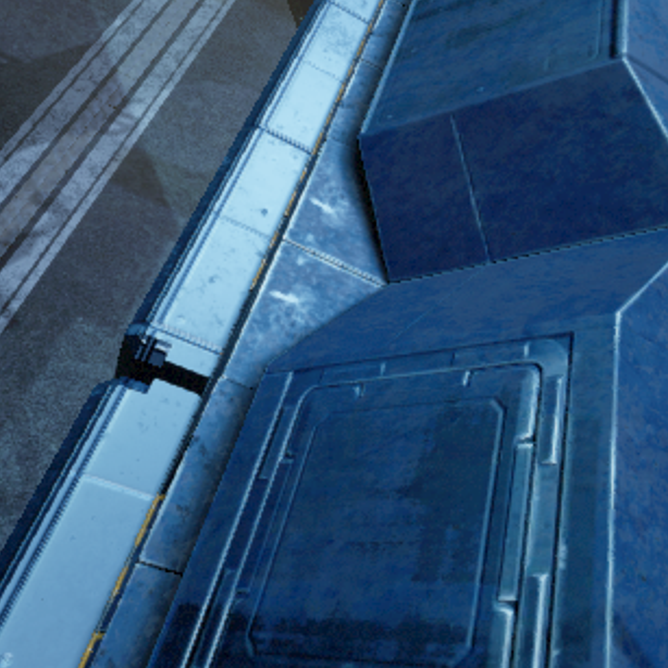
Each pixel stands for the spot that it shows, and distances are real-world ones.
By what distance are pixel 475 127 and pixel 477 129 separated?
0.01 metres

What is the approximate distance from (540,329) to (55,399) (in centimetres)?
1512

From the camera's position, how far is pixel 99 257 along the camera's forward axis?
56.2ft

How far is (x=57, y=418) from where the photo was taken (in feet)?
49.8

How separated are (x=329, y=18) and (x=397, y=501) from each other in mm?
4428

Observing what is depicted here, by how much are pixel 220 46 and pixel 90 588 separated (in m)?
21.3

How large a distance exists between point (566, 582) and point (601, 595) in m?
0.06

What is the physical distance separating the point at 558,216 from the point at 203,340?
6.65 feet

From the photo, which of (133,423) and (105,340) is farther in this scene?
(105,340)

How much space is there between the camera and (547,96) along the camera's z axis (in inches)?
78.9

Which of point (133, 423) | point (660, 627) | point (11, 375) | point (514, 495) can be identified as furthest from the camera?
point (11, 375)

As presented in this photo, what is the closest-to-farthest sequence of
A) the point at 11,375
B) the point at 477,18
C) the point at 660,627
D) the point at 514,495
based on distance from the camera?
the point at 660,627 → the point at 514,495 → the point at 477,18 → the point at 11,375

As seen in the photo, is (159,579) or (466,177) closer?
(159,579)

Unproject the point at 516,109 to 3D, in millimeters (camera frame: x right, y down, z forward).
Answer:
(572, -692, 2060)

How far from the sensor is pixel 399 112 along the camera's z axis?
2.37 meters

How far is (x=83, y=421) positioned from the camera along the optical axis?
126 inches

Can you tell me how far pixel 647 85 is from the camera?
185 cm

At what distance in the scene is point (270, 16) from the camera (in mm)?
23221

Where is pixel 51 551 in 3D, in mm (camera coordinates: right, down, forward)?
(-1019, 812, 2879)

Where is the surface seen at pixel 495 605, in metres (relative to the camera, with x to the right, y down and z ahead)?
(0.28, 0.45, 1.14)

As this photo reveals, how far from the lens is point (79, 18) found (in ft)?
66.8

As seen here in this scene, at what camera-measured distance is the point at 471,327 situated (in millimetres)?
1587
